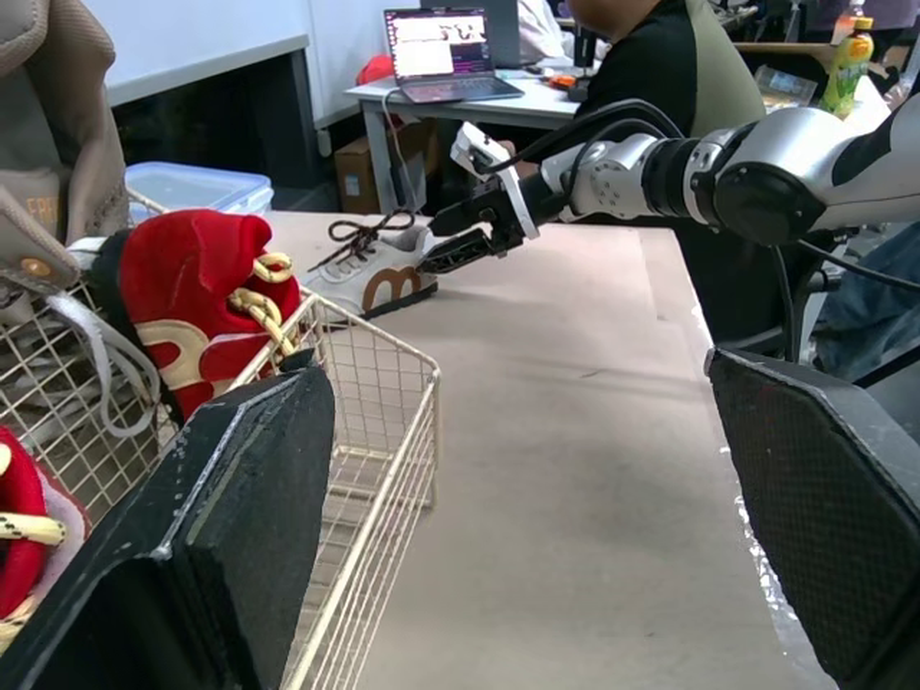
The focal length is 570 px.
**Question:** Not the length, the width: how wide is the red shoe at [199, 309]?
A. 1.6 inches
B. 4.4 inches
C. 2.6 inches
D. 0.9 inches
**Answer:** C.

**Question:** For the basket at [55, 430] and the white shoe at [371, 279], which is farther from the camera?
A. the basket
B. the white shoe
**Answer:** B.

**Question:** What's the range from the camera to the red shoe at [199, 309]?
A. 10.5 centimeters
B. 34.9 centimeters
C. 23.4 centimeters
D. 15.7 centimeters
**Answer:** C.

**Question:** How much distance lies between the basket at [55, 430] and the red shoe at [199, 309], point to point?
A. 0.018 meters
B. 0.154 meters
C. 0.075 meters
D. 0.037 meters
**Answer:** C.

